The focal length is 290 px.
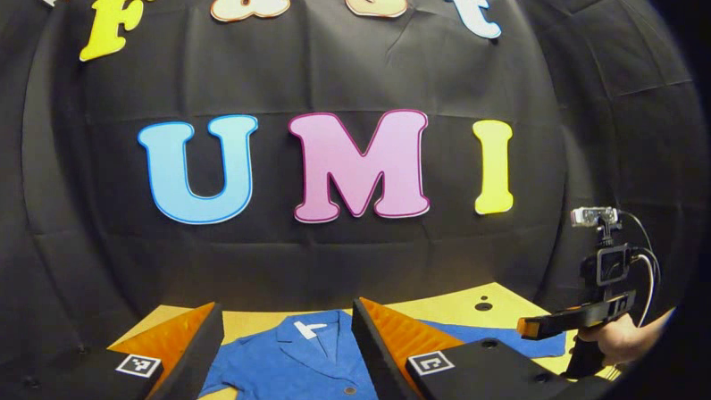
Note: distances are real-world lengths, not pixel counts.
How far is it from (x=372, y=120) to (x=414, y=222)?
1.078ft

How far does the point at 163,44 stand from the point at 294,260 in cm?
81.3

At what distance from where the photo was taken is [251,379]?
432mm

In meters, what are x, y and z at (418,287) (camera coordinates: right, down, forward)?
(0.204, 0.303, 0.830)

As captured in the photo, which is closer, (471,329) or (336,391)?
(336,391)

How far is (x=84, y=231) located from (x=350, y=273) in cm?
87.7

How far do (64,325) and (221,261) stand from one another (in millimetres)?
660

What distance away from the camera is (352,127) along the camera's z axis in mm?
703

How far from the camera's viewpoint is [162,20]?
53.8 cm

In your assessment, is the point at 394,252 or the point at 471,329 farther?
the point at 394,252

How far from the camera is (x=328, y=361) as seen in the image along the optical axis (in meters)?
0.539

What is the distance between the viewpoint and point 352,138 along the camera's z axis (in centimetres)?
71.0

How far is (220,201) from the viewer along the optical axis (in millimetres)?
684

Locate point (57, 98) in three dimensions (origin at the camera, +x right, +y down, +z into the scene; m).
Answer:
(-0.963, -0.383, 0.490)

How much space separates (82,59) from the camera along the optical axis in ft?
1.625

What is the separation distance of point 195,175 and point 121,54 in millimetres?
524

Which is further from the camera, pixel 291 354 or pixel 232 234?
pixel 232 234

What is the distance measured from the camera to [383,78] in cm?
69.0

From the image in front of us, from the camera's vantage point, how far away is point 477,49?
711 millimetres

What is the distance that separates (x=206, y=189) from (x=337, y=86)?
0.463m

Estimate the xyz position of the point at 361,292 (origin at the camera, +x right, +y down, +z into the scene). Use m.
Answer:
(0.028, 0.309, 0.810)
